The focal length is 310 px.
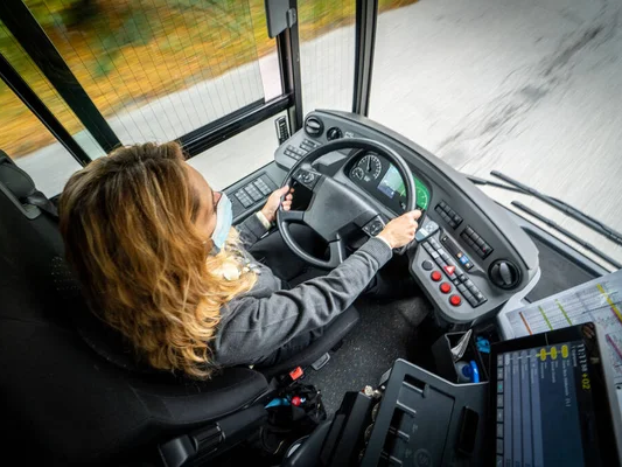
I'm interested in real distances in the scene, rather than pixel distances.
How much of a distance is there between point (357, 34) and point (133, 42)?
1.01 metres

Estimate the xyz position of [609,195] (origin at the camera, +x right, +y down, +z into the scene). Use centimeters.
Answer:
(141, -18, 144)

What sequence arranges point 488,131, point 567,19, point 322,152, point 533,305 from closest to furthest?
point 533,305 < point 322,152 < point 488,131 < point 567,19

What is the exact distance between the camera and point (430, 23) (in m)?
2.69

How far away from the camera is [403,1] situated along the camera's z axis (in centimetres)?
266

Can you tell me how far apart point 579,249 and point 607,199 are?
0.31m

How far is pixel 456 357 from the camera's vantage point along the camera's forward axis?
114 centimetres

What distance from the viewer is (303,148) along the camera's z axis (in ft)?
5.47

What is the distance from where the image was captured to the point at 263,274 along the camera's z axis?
111 centimetres

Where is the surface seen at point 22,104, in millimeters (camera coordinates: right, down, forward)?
(-1003, -450, 1123)

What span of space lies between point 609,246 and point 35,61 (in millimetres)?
2247

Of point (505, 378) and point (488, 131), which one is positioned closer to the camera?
point (505, 378)

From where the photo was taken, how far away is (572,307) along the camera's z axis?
0.92m

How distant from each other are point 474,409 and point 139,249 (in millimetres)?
867

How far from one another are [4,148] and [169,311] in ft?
4.00

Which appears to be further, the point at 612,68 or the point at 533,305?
the point at 612,68

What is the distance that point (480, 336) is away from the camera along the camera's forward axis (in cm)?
127

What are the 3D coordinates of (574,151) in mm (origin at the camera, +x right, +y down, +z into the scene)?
(1451, -453, 1683)

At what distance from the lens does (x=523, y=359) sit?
29.9 inches

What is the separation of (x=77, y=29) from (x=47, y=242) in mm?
785

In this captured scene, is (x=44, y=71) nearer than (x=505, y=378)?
No

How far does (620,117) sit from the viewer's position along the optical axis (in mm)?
1744

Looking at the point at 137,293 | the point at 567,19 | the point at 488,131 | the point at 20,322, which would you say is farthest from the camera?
the point at 567,19
